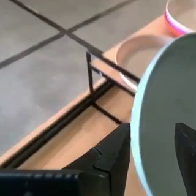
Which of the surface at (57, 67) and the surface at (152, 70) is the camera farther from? the surface at (57, 67)
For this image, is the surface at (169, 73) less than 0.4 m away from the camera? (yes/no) yes
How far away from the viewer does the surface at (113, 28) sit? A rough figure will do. 2.3 m
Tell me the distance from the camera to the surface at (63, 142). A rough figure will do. 0.5 m
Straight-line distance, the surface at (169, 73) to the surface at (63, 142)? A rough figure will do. 0.3 m
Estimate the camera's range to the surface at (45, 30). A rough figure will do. 2.3 m
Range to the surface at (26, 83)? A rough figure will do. 1.8 m
